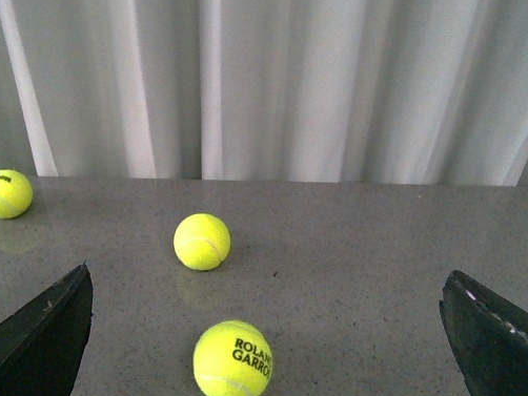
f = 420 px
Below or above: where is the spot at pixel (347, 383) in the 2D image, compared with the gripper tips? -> Below.
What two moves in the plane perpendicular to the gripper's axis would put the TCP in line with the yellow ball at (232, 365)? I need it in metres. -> 0.003 m to the left, 0.216 m down.
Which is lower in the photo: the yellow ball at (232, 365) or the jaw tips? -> The yellow ball at (232, 365).
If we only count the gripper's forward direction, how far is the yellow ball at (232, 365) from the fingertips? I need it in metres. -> Approx. 0.137 m.
